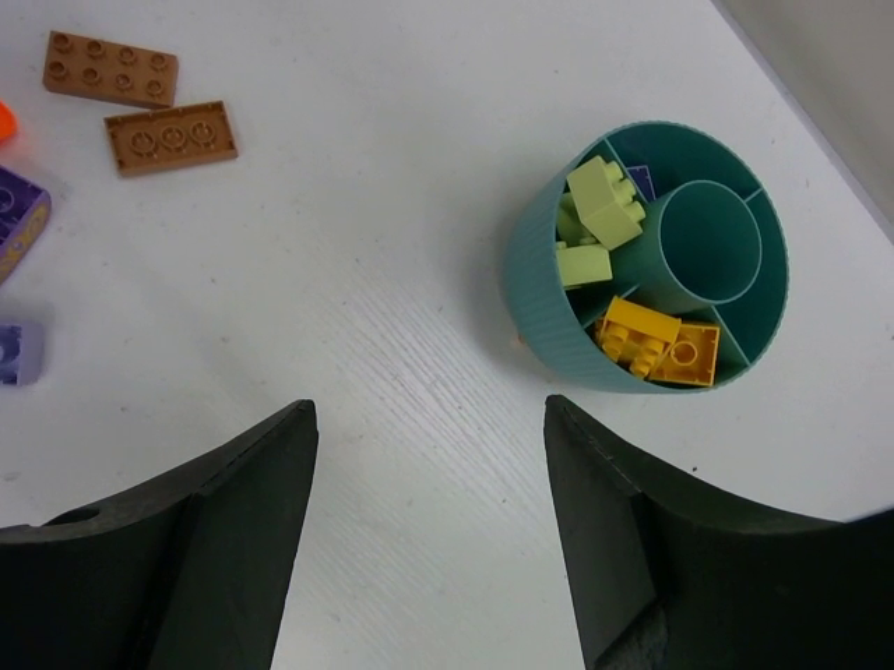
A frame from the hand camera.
Question: If the image were rotated 180 degrees, which side would the brown lego at (x=91, y=69) be on, left or right?
Answer: Right.

Question: To pan the camera from the orange lego at (x=690, y=362) toward the brown lego at (x=91, y=69), which way should it not turn, right or left?
Answer: Right.

Question: If the orange lego at (x=690, y=362) were pushed sideways toward the image's middle, would it go right or left?
Answer: Left.

Question: Hit the purple brick at (x=20, y=338) sideways toward the nearest side edge of the frame. Which way is that, left or right?
Answer: Left.

Question: Discarding the one that sits higher in the picture, which of the purple brick at (x=20, y=338) or the brown lego at (x=91, y=69) is kept?
Answer: The purple brick.

